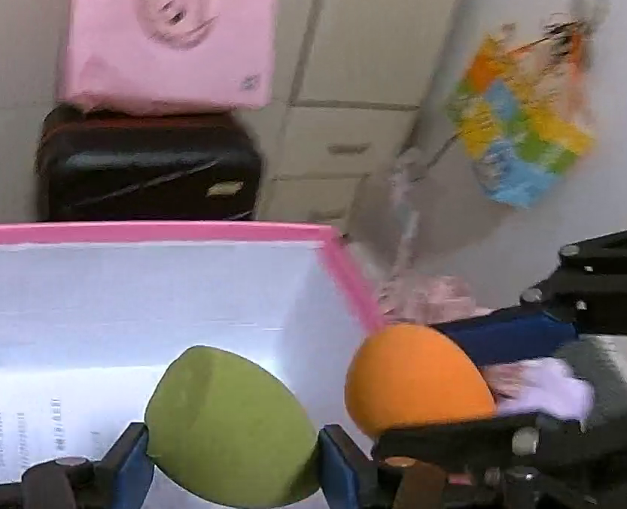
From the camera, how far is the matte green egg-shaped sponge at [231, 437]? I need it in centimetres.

13.2 centimetres.

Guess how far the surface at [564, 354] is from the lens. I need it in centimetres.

47.1 centimetres.

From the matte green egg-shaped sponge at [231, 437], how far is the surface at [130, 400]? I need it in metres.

Around 0.193 metres.

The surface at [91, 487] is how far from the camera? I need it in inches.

I'd estimate 4.0 inches.

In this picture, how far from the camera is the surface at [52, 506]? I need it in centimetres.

About 8.2 centimetres from the camera.

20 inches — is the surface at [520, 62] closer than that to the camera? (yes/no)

No.

